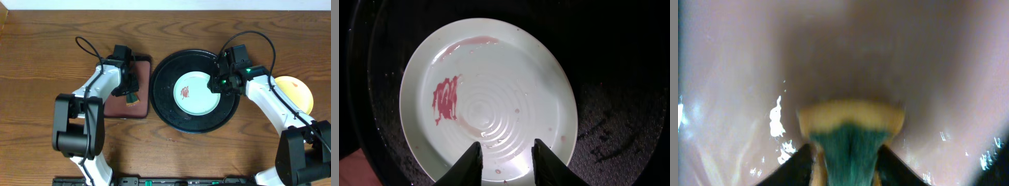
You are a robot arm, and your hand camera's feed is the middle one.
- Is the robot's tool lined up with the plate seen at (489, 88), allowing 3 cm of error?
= Yes
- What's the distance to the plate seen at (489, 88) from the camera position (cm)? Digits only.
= 17.1
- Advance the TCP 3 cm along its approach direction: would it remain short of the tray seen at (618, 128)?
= Yes
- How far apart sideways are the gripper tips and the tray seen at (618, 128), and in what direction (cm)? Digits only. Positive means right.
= +9.7
